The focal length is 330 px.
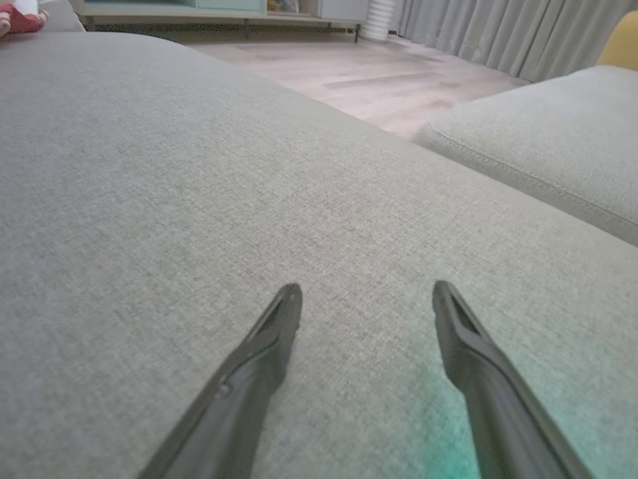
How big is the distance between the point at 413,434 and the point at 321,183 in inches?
5.43

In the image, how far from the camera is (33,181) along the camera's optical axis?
16.7 centimetres

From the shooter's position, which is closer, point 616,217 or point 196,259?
point 196,259

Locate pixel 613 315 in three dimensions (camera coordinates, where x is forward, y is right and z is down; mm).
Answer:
(132, 137, 35)

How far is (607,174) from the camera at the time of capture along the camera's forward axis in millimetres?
362

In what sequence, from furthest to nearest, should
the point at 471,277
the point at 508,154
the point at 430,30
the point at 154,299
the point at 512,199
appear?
the point at 430,30
the point at 508,154
the point at 512,199
the point at 471,277
the point at 154,299

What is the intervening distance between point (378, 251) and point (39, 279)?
12.7 centimetres

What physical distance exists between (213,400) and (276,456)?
27mm

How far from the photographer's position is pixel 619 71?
57.75 inches

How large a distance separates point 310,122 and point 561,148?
13.87 inches

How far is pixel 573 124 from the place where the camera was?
0.464 metres

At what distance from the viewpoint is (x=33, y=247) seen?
0.441ft

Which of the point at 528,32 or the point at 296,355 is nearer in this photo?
the point at 296,355

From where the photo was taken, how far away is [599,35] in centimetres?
239.6

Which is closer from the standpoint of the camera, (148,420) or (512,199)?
(148,420)

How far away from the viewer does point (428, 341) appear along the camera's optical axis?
0.111 meters

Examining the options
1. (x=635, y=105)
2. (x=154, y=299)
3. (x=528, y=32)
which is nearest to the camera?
(x=154, y=299)

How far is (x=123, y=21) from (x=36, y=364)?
2549mm

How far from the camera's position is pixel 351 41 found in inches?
111.83

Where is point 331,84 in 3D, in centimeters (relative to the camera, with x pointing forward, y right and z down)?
(178.8, 7.0, -81.3)

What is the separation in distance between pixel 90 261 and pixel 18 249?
0.029m

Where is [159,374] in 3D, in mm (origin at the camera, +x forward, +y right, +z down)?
(98, -46, 39)

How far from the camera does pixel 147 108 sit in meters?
0.248
